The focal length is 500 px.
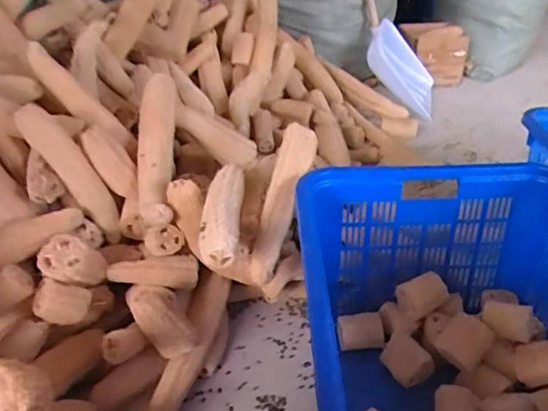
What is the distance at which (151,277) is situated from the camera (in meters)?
1.113

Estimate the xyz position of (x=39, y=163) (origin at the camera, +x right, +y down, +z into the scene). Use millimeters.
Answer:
(-511, -91, 1117)

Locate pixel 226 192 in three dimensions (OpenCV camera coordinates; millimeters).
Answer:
(-97, -25, 1017)

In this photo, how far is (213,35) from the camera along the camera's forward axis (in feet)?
6.459

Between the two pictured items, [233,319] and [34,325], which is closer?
[34,325]

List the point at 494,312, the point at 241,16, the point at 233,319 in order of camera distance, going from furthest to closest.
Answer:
the point at 241,16 > the point at 233,319 > the point at 494,312

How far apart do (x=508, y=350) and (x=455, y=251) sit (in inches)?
10.03

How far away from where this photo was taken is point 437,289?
106.3 centimetres

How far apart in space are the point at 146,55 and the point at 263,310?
1119 millimetres

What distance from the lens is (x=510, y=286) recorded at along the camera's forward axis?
45.45 inches

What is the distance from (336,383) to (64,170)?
0.798 meters

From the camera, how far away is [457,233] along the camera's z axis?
1.118m

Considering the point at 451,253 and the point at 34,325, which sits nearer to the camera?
the point at 34,325

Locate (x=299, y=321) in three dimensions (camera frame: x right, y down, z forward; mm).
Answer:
(64, 286, 1223)

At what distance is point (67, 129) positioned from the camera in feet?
3.886

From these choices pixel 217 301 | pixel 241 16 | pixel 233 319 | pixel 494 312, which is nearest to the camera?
pixel 494 312

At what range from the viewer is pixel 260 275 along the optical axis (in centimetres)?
103.2

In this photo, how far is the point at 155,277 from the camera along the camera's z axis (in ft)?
3.650

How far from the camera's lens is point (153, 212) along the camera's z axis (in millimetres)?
1039

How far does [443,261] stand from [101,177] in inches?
32.15

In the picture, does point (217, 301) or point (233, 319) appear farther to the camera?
point (233, 319)

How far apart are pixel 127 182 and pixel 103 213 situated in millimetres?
95

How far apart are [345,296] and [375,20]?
1.808 meters
